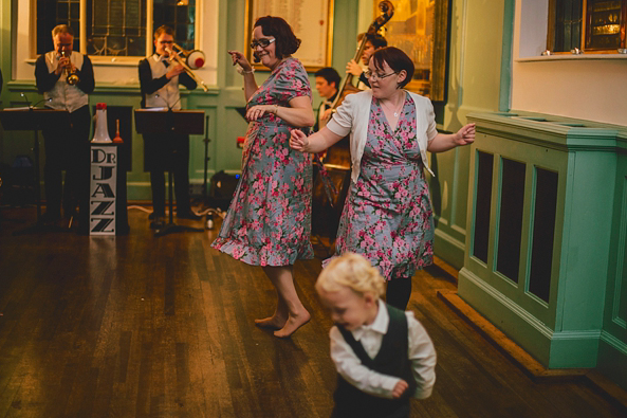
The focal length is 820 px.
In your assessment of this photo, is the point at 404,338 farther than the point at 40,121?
No

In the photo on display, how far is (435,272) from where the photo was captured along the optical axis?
5.59 metres

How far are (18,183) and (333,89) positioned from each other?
3387 millimetres

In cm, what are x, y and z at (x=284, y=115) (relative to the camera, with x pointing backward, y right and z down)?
(-370, -13, -42)

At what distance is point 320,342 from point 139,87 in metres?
4.83

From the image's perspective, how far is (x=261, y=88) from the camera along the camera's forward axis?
3820 millimetres

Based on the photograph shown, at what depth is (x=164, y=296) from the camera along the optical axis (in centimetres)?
480

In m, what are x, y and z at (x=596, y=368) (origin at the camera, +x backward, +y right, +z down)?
(-3.53, 1.23, 0.69)

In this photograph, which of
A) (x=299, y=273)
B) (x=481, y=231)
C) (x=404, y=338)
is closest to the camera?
(x=404, y=338)

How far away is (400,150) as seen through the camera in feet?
11.1

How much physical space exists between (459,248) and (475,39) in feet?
4.49

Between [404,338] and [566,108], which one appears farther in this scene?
[566,108]

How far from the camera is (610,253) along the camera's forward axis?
342cm

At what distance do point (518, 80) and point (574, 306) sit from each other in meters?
1.56

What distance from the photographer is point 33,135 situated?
26.7 ft

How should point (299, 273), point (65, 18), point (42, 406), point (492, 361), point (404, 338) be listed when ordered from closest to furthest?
1. point (404, 338)
2. point (42, 406)
3. point (492, 361)
4. point (299, 273)
5. point (65, 18)

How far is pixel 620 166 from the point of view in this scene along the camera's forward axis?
3.35 m

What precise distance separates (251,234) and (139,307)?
104 centimetres

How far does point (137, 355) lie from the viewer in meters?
3.78

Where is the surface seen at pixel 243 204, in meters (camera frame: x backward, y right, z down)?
(-3.95, -0.34, -0.02)

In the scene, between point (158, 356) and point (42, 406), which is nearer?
point (42, 406)

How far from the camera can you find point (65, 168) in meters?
7.07

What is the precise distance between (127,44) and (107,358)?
518 centimetres
